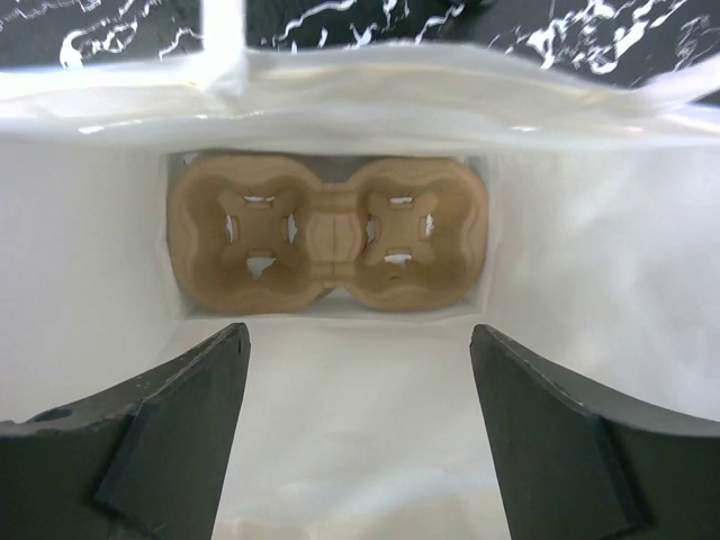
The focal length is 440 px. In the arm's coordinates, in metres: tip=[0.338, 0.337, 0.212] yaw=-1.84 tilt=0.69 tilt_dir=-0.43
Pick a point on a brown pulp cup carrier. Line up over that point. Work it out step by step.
Brown pulp cup carrier: at (396, 235)
Where the gripper would land: (332, 259)
Offset right in the picture ≈ 0.054 m
Offset up in the picture ≈ 0.011 m
Picture right, in the arm's axes = (cos(yaw), sin(yaw)) = (cos(-1.84), sin(-1.84)) = (-0.266, -0.964)
Picture up, in the arm's axes = (-sin(yaw), cos(yaw)) = (0.964, -0.266)
Move = offset right × picture right + offset up × picture up = 0.054 × (-0.266, -0.964) + 0.011 × (0.964, -0.266) = (-0.004, -0.055) m
Goal = tip + move = (0.338, 0.337) + (-0.004, -0.055) = (0.334, 0.282) m
Distance to move = √((-0.004)² + (-0.055)²) = 0.055 m
Lined up to begin with (within 0.02 m)? 0.055 ≥ 0.02, so no
